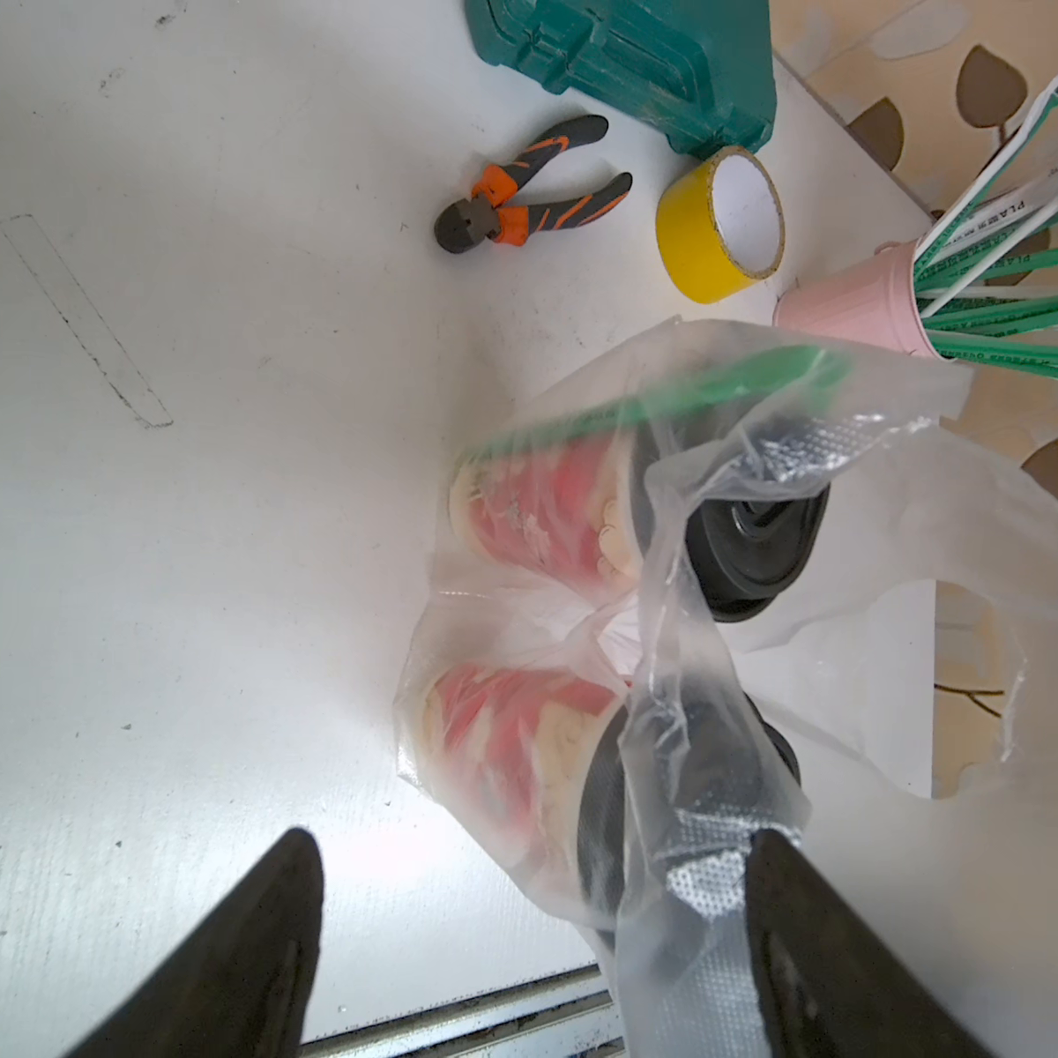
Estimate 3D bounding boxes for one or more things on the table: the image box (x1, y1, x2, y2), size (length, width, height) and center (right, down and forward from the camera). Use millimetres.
1. orange black pliers: [435, 115, 632, 254]; [146, 55, 19]; [3, -193, 365] mm

